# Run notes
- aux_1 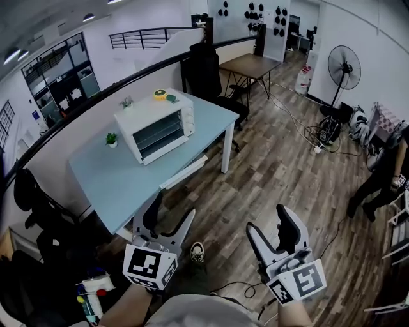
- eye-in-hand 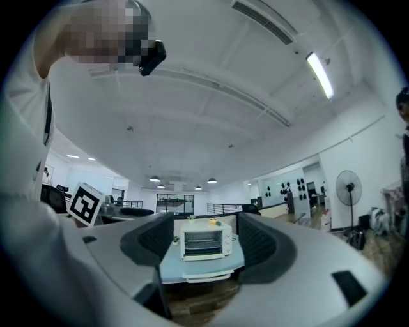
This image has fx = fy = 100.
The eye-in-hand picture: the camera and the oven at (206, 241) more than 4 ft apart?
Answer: No
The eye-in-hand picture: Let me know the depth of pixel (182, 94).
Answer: Approximately 6.5 ft
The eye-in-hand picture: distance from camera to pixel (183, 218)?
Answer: Approximately 4.0 ft
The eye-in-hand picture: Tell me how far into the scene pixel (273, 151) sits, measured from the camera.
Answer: Approximately 10.1 ft
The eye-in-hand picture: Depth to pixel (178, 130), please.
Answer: Approximately 10.3 ft
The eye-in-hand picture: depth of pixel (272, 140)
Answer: Approximately 10.4 ft
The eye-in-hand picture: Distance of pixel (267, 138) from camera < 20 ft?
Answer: Yes
